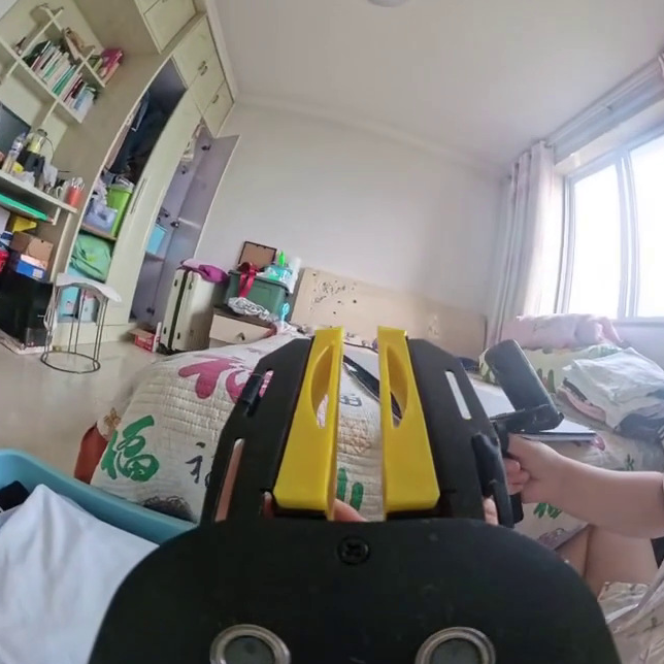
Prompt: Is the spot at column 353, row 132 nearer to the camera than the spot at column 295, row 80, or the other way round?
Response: In the depth comparison of the spot at column 295, row 80 and the spot at column 353, row 132, the closer one is the spot at column 295, row 80.

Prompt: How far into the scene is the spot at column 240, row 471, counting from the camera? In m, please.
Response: The spot at column 240, row 471 is at a depth of 0.07 metres.

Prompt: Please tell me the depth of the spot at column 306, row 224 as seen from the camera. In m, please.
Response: Relative to the camera, the spot at column 306, row 224 sits at a depth of 2.91 metres.

